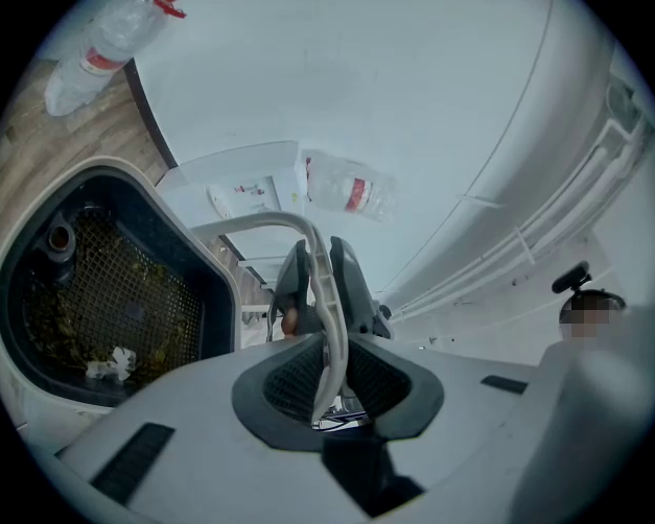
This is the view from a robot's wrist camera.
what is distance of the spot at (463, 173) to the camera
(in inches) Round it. around 33 in
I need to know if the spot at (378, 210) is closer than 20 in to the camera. no
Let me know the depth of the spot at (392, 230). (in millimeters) around 1381 mm
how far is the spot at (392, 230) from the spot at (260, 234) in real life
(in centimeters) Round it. around 120 cm
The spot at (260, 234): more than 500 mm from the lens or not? yes
